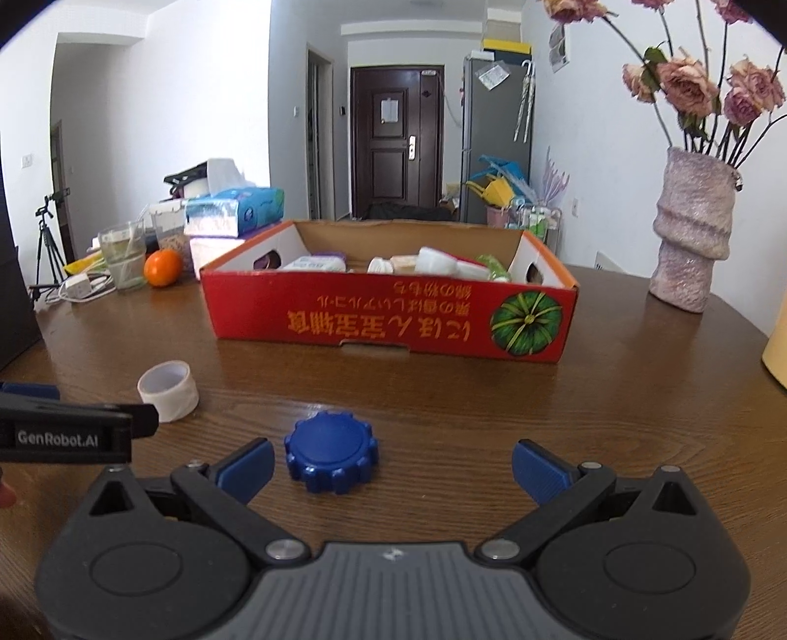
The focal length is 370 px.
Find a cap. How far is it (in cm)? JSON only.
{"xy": [331, 452], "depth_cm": 18.6}
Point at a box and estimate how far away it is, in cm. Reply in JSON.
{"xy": [394, 314], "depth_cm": 28.5}
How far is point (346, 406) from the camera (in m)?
0.245
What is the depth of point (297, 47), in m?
2.247
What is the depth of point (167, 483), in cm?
7.7
